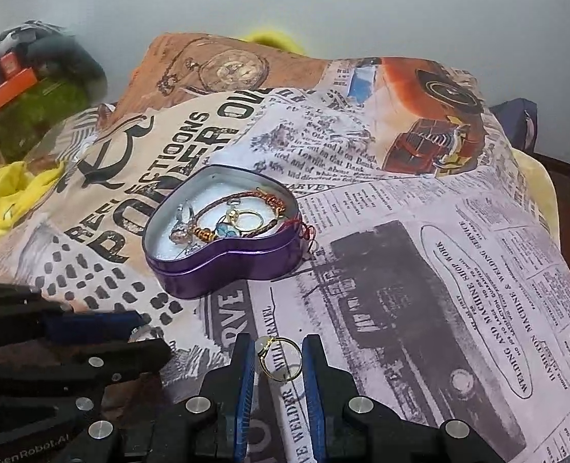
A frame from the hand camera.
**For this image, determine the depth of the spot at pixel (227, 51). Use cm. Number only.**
54.8

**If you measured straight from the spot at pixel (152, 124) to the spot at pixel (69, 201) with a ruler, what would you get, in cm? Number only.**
13.3

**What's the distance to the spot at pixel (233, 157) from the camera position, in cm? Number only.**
26.6

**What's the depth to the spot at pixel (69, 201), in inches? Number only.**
9.4

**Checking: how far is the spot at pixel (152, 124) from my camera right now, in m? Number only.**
0.322

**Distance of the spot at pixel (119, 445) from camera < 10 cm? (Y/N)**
Y

